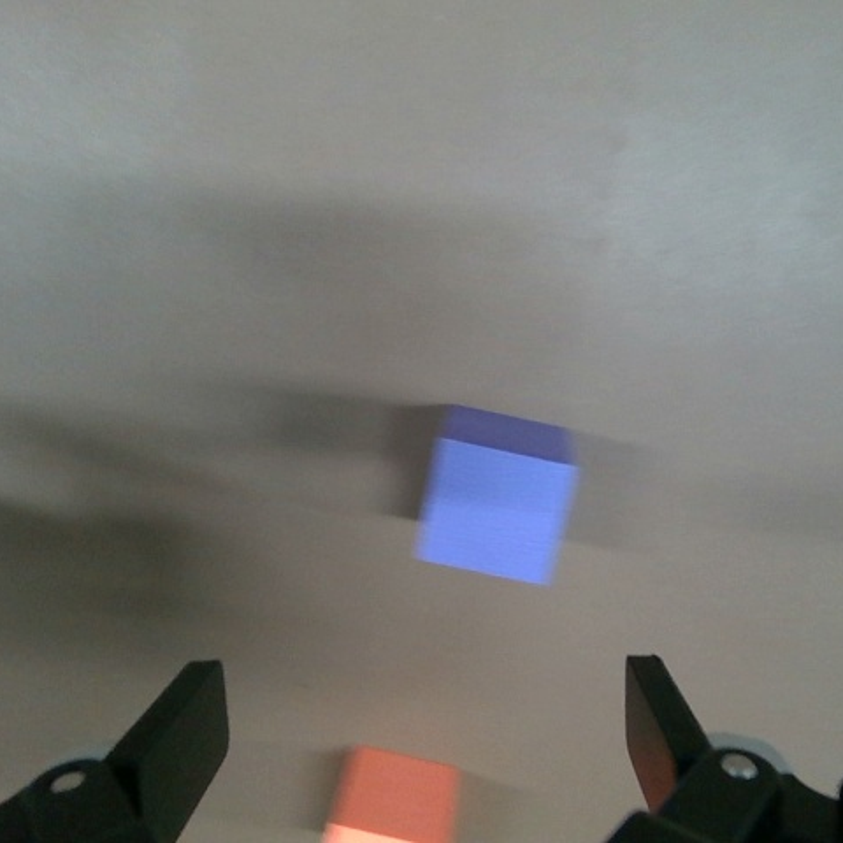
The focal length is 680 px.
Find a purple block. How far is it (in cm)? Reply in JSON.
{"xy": [501, 510], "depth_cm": 30.2}
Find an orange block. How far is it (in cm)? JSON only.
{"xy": [399, 796], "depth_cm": 39.0}
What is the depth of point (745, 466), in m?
0.35
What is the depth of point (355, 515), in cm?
37.3
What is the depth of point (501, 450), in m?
0.30
